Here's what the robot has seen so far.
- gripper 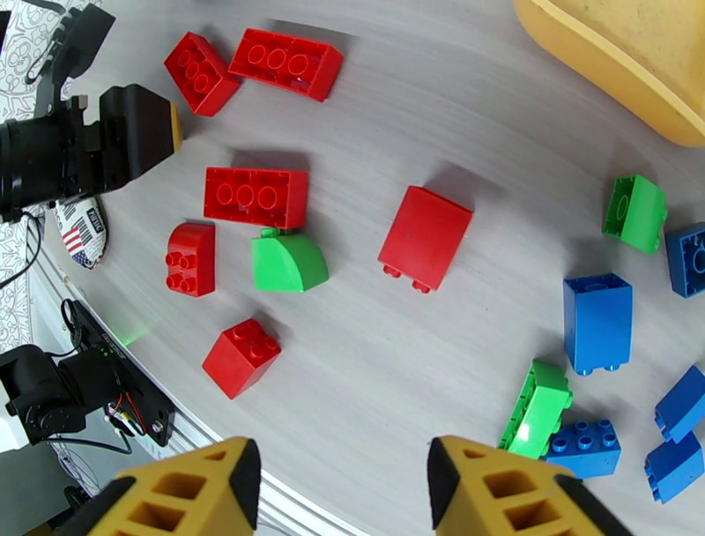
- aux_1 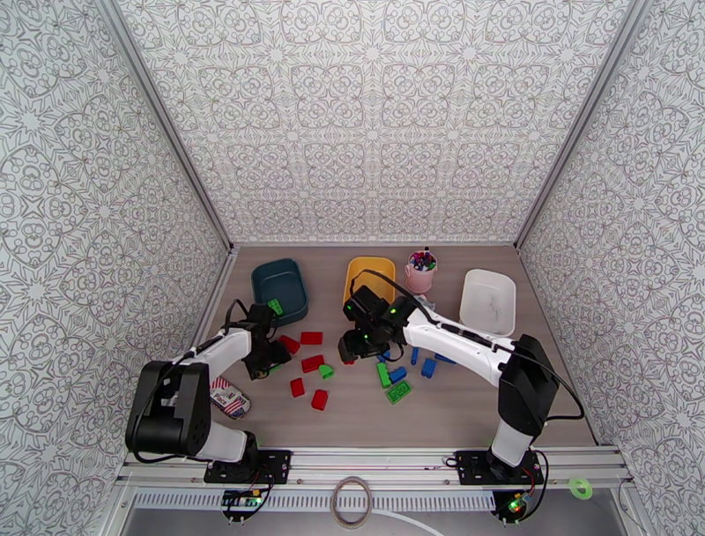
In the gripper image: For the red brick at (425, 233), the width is 3.1 centimetres.
